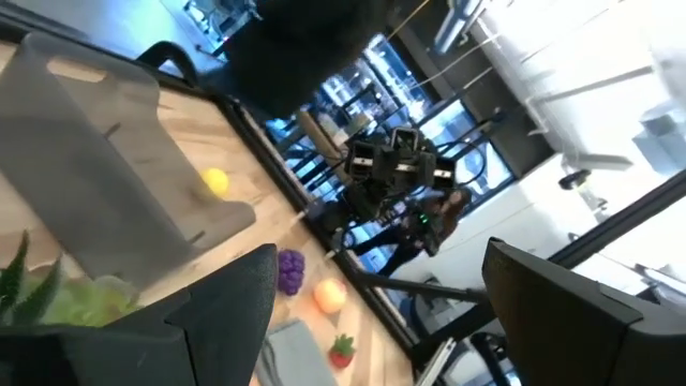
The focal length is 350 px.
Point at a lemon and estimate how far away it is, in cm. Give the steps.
Pixel: (215, 178)
Opposite edges: (208, 168), (226, 194)
Span in pixels = sqrt((226 - 208)^2 + (194 - 168)^2) = 32 px
Real span: about 4.0 cm
Depth = focal length * real span / span in pixels = 350 * 4.0 / 32 = 43.8 cm
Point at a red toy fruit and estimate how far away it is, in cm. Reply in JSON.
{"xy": [341, 353], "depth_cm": 47.7}
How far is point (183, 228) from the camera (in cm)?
37.5
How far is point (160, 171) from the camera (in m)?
0.370
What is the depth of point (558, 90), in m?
3.887
